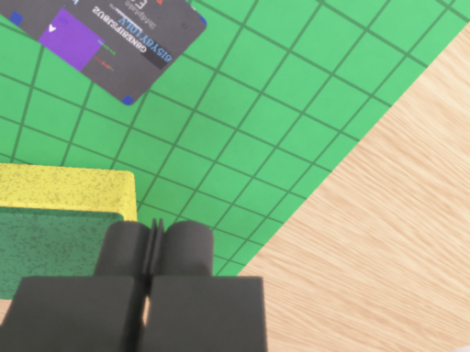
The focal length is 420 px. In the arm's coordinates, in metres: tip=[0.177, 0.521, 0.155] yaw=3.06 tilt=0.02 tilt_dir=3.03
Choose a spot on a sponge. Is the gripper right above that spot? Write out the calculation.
Sponge: at (57, 219)
Spot straight below the gripper: (184, 68)
Offset right in the image ~ -0.059 m
Offset up in the image ~ -0.054 m
Image right, in the arm's axes = (cos(yaw), sin(yaw)) = (cos(3.06), sin(3.06)) = (-0.997, 0.082)
Image up, in the arm's axes = (-sin(yaw), cos(yaw)) = (-0.082, -0.997)
Move = offset right * image right + offset up * image up = -0.059 * (-0.997, 0.082) + (-0.054) * (-0.082, -0.997) = (0.063, 0.049) m
Target = tip + move = (0.177, 0.521) + (0.063, 0.049) = (0.240, 0.570) m
Distance to move = sqrt(0.063**2 + 0.049**2) = 0.080 m
Lined up (within 0.02 m)? 0.080 >= 0.02, so no
